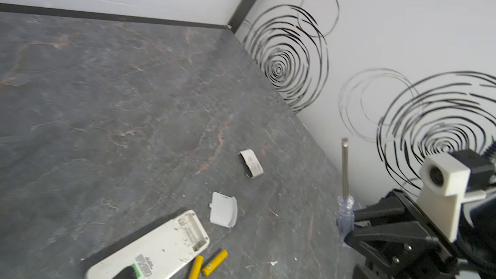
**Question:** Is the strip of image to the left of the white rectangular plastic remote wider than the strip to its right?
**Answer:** no

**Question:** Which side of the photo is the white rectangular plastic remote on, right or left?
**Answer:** left

